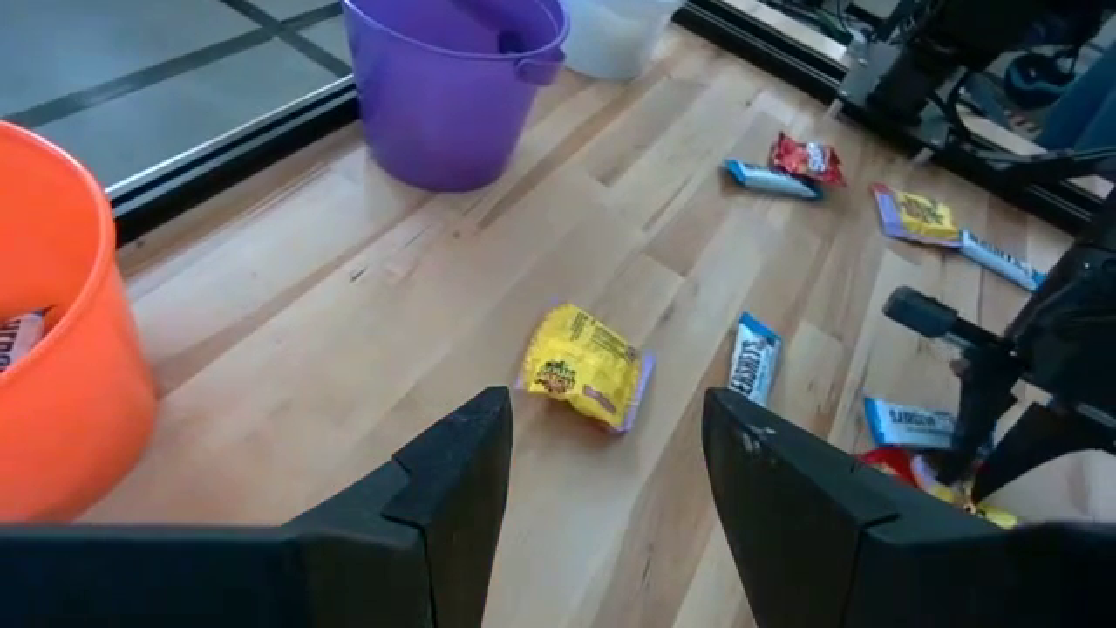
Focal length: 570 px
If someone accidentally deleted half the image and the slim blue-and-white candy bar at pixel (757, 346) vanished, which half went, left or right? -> right
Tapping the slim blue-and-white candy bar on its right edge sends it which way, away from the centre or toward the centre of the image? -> toward the centre
